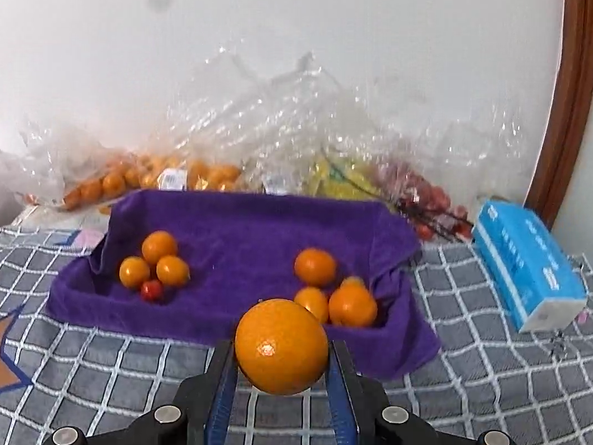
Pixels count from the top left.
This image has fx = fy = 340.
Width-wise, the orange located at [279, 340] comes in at 3.3 centimeters.
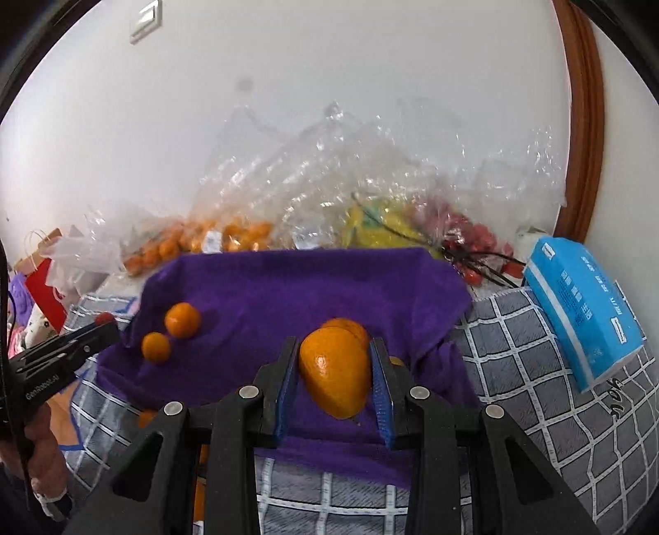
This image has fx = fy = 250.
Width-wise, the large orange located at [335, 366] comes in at 2.9 centimeters.
